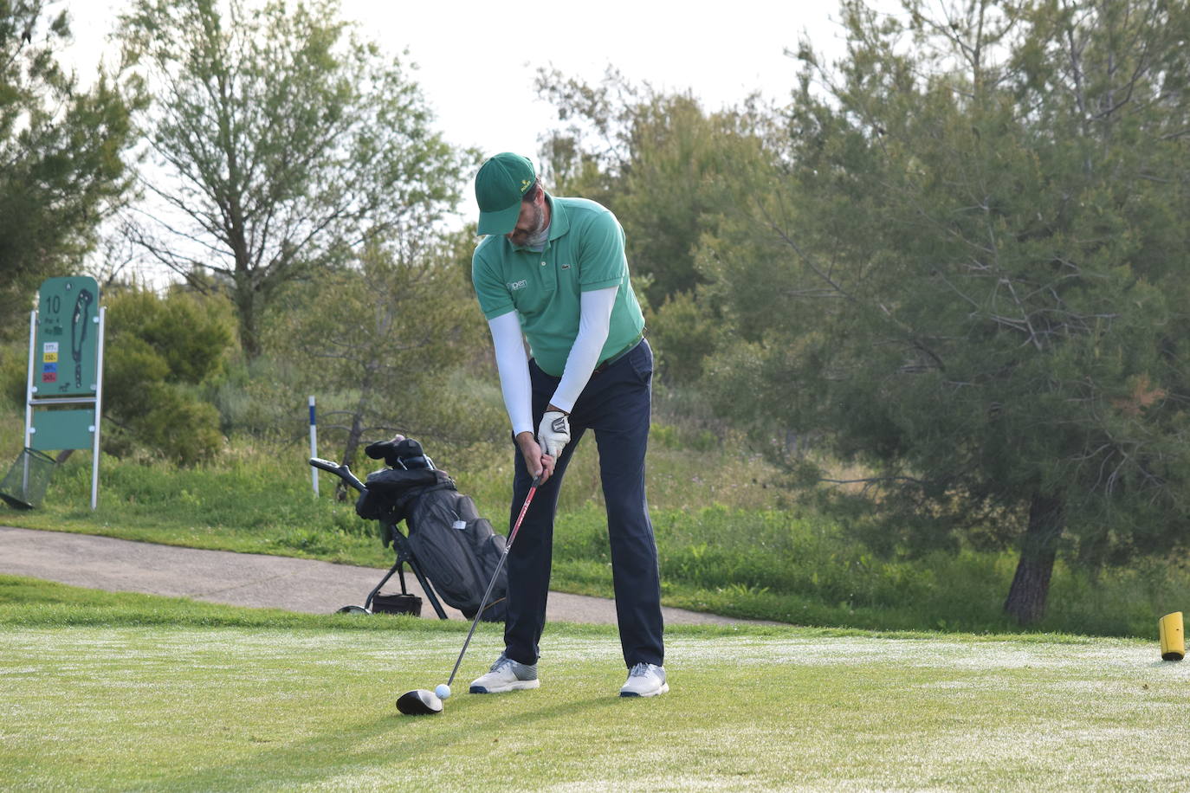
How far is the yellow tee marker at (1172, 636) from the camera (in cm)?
1045.3
